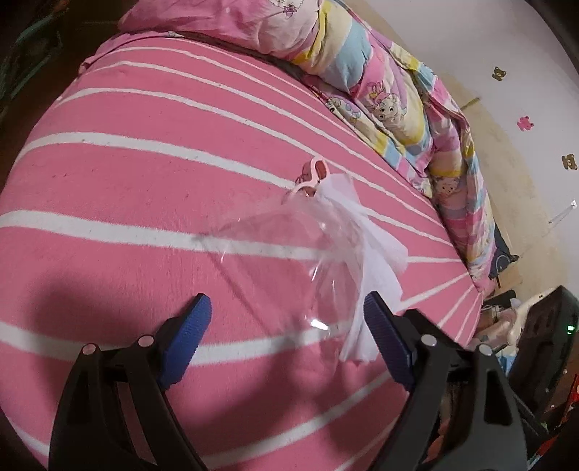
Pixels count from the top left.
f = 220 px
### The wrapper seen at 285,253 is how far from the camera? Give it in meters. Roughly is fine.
about 0.17 metres

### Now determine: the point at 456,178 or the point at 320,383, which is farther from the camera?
the point at 456,178

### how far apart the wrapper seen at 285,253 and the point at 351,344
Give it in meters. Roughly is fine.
about 0.09 metres

